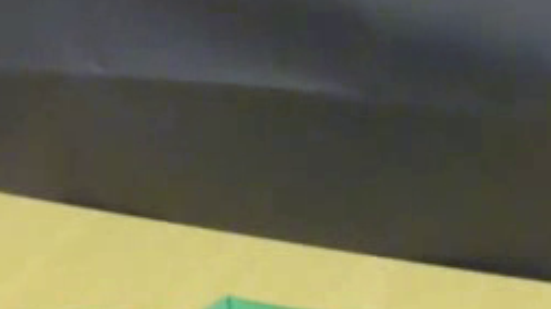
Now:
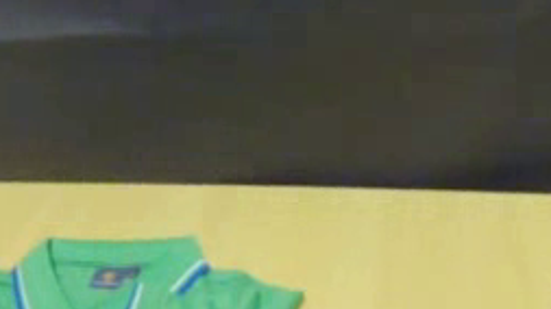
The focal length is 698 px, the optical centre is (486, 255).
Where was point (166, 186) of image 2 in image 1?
[356, 252]
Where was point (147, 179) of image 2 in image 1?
[336, 243]
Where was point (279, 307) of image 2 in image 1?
out of view
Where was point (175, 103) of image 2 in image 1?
[381, 172]
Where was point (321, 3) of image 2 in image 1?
out of view
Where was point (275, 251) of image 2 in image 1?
out of view
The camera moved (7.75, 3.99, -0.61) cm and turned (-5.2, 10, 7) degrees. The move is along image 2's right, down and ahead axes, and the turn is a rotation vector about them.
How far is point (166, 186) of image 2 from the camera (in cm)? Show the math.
Same point in image 1: (356, 252)
Lens distortion: too large to triangulate
Depth ≈ 66.5 cm
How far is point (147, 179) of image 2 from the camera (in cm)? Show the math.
Same point in image 1: (336, 243)
Lens distortion: too large to triangulate
Depth ≈ 65.7 cm
